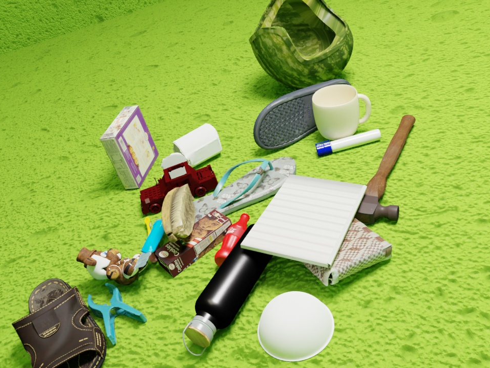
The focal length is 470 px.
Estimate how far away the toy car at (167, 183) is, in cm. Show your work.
Opposite edges: (140, 199), (213, 172)
Physical size across the line of sight ~ 16.6 cm
Apparent size = sqrt((213 - 140)**2 + (199 - 172)**2) = 78 px
Depth = focal length * physical size / apparent size = 470 * 16.6 / 78 = 100.0 cm
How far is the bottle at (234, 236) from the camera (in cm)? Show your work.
Opposite edges: (248, 214), (214, 260)
Physical size across the line of sight ~ 10.1 cm
Apparent size = sqrt((248 - 214)**2 + (260 - 214)**2) = 57 px
Depth = focal length * physical size / apparent size = 470 * 10.1 / 57 = 83.3 cm
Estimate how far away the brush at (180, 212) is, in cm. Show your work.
Opposite edges: (174, 187), (182, 238)
Physical size across the line of sight ~ 9.4 cm
Apparent size = sqrt((182 - 174)**2 + (238 - 187)**2) = 52 px
Depth = focal length * physical size / apparent size = 470 * 9.4 / 52 = 85.0 cm
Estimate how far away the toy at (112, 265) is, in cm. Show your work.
Opposite edges: (76, 256), (144, 269)
Physical size across the line of sight ~ 12.1 cm
Apparent size = sqrt((144 - 76)**2 + (269 - 256)**2) = 69 px
Depth = focal length * physical size / apparent size = 470 * 12.1 / 69 = 82.4 cm
